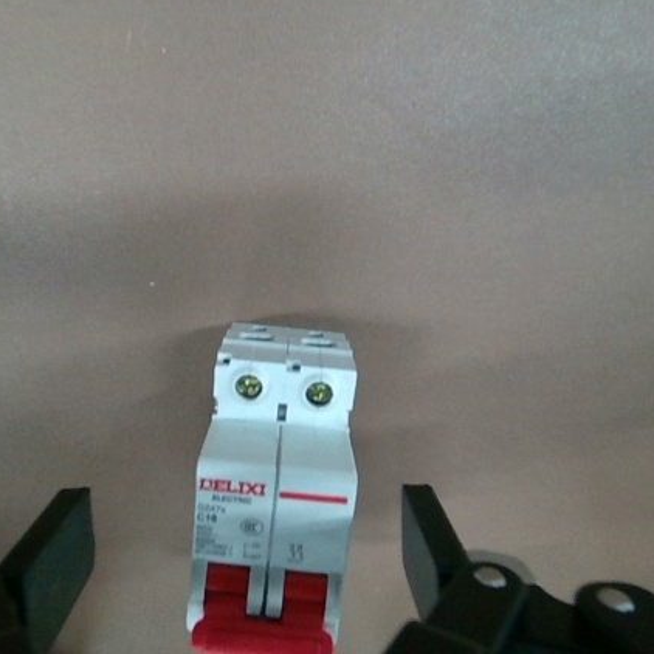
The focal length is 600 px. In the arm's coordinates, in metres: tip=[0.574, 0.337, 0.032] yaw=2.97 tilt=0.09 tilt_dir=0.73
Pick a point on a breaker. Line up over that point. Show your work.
Breaker: pixel (278, 499)
Spot straight below the gripper: (246, 502)
Offset right in the picture ≈ 0.011 m
Offset up in the picture ≈ 0.018 m
Picture right, in the arm's axes = (cos(yaw), sin(yaw)) = (cos(2.97), sin(2.97)) = (-0.985, 0.171)
Picture up, in the arm's axes = (-sin(yaw), cos(yaw)) = (-0.171, -0.985)
Move = offset right × picture right + offset up × picture up = 0.011 × (-0.985, 0.171) + 0.018 × (-0.171, -0.985) = (-0.014, -0.016) m
Goal = tip + move = (0.574, 0.337) + (-0.014, -0.016) = (0.560, 0.321) m
Length of the move = √((-0.014)² + (-0.016)²) = 0.021 m
Lined up before moving (within 0.02 m)? 0.021 ≥ 0.02, so no
